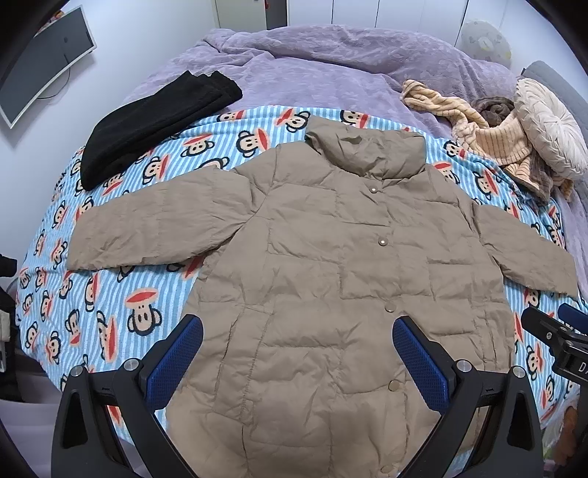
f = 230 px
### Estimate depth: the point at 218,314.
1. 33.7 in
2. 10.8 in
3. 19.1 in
2.

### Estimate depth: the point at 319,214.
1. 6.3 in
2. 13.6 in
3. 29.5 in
2.

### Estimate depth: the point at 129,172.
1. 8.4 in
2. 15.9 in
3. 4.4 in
2.

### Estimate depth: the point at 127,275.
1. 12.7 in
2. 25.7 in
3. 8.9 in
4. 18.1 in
1.

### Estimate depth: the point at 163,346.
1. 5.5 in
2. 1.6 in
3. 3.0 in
3.

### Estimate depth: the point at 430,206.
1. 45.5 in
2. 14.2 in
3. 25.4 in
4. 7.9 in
2.

